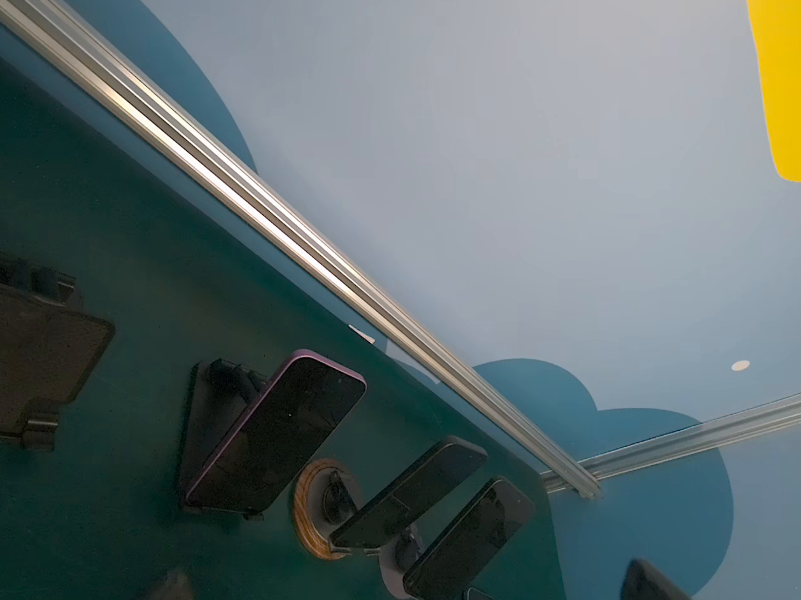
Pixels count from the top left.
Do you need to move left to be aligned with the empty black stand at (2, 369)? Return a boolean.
true

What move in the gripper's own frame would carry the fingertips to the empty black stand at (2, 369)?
213 mm to the left; 28 mm down; 138 mm forward

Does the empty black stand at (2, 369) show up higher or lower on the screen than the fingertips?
higher

